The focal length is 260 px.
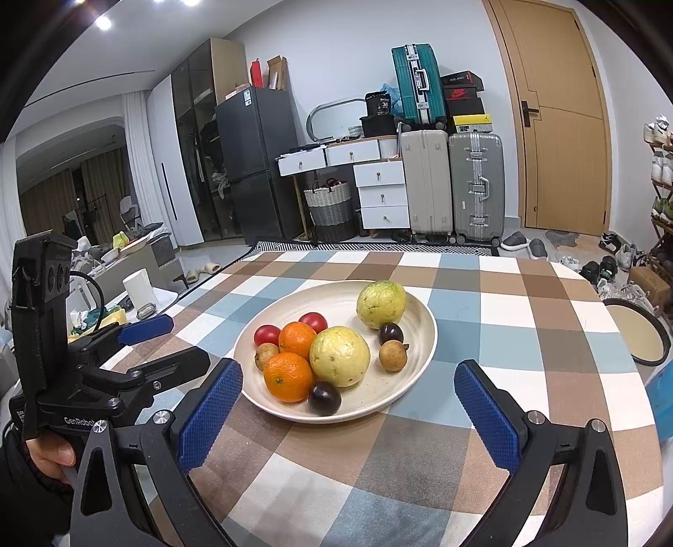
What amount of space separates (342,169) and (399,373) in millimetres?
2225

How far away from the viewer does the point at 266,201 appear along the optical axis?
2182 millimetres

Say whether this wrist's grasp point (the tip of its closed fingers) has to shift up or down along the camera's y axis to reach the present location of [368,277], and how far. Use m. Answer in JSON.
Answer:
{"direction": "up", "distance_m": 0.058}

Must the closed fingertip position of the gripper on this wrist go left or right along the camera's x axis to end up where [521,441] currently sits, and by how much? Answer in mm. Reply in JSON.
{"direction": "right", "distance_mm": 48}

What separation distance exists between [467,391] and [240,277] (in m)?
0.527

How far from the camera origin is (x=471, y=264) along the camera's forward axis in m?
0.405

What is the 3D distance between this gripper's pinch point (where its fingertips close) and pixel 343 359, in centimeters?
7.4

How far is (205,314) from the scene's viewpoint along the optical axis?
15.91 inches

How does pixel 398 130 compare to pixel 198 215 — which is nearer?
pixel 398 130

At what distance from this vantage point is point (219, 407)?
7.5 centimetres

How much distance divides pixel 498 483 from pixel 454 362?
130 mm

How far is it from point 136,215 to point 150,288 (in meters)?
3.875

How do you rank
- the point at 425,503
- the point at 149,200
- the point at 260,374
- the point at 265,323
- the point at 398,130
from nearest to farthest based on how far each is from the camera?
the point at 425,503, the point at 260,374, the point at 265,323, the point at 398,130, the point at 149,200

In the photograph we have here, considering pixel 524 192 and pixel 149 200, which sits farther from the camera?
pixel 149 200

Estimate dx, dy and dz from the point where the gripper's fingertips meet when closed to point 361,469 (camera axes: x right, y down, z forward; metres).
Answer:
(0.009, 0.094, 0.027)

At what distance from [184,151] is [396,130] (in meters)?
2.603

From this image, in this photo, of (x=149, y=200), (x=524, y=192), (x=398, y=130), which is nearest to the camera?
(x=398, y=130)

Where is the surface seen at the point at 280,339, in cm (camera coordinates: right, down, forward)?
(-6.6, 4.7, 24.1)

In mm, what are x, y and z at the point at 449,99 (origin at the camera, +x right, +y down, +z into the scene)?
(726, -1390, 1382)

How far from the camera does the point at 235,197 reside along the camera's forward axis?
2.303 m

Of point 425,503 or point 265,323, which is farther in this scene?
point 265,323

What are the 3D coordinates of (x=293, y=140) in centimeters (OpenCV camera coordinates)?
(-53.3, -146.2, 216.1)

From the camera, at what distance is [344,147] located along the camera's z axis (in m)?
1.729

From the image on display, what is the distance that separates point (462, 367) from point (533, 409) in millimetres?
144

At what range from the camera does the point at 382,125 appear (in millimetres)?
1595

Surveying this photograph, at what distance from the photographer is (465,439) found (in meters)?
0.160

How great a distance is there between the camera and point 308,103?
1960mm
